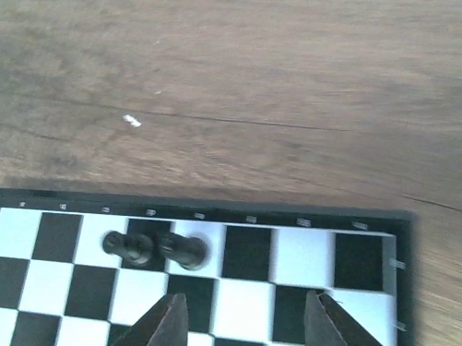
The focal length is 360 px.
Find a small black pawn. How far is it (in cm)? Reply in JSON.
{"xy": [134, 248], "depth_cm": 20.6}
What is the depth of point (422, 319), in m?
0.202
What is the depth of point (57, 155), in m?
0.272
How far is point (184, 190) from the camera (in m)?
0.247
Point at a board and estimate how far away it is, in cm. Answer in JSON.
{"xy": [48, 301], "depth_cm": 22.2}
